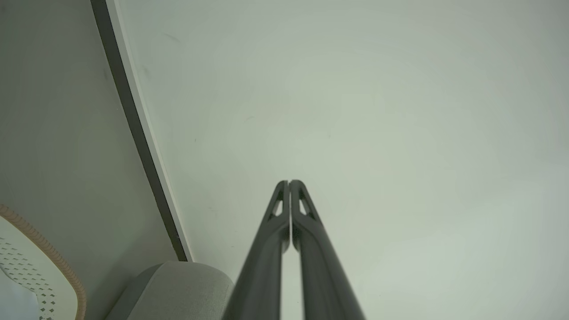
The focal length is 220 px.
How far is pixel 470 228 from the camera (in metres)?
0.79

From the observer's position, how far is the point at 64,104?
0.45 metres

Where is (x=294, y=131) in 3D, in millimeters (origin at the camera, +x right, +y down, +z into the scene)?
(30, -113, 644)

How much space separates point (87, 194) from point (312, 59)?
655 millimetres

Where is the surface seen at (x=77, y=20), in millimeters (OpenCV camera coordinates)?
(-480, -345, 462)

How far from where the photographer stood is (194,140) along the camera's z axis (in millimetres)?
668

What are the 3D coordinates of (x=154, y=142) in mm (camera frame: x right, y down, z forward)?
(-410, -87, 669)

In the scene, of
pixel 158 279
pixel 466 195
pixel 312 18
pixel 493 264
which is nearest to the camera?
pixel 312 18

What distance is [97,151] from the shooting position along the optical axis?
0.54m

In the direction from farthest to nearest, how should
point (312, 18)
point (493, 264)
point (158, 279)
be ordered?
point (493, 264) → point (158, 279) → point (312, 18)

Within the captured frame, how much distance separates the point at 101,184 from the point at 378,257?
0.99 m

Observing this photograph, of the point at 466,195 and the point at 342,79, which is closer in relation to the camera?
the point at 342,79

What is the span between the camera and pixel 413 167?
2.245ft

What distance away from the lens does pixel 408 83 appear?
564 millimetres

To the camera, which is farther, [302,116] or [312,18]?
[302,116]

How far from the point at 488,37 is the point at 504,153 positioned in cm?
35.4

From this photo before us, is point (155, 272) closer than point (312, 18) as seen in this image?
No

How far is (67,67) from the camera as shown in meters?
0.45

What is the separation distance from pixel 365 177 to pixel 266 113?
37.8 cm

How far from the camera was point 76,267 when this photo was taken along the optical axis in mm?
483

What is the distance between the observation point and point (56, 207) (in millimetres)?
437

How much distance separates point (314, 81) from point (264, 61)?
5.56 inches

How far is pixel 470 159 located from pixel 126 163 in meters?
1.06
